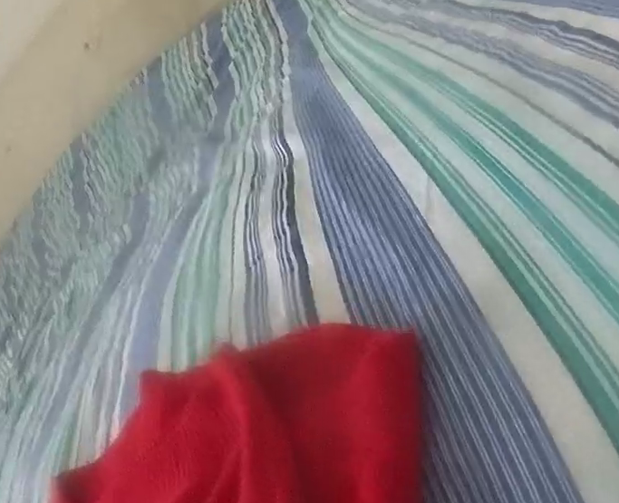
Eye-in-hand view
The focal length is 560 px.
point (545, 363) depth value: 16.1 centimetres
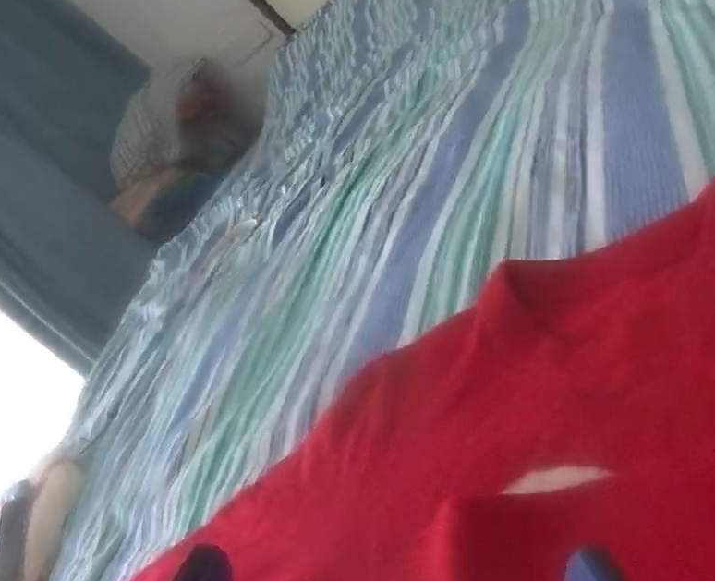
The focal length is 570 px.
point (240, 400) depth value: 49.9 centimetres
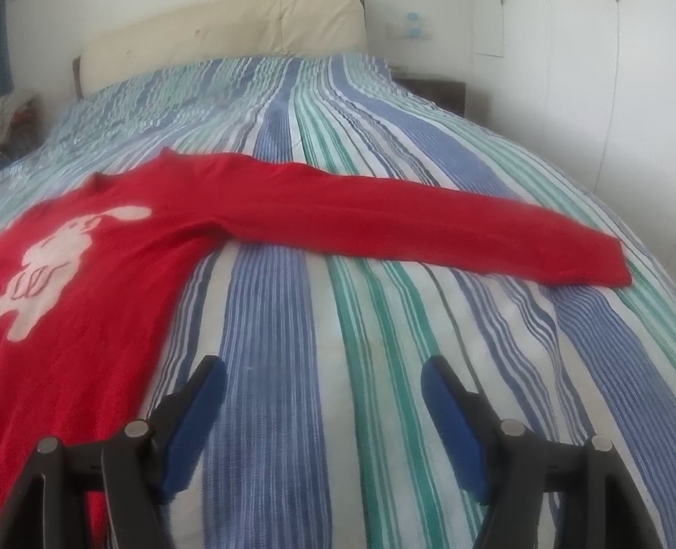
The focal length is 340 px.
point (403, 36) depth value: 147.0 centimetres
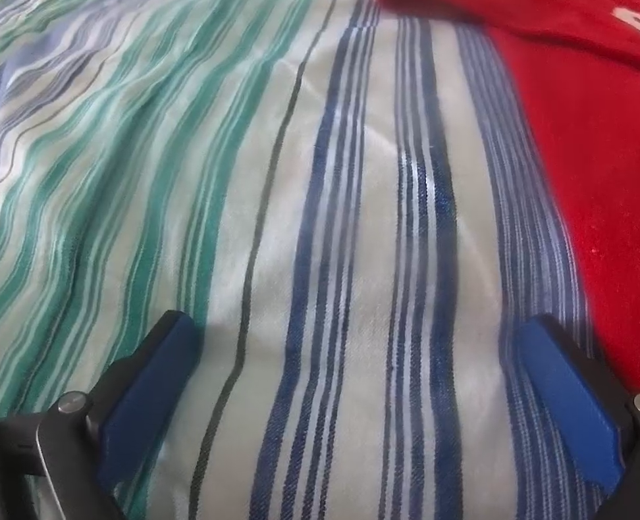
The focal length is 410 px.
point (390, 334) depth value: 9.7 centimetres
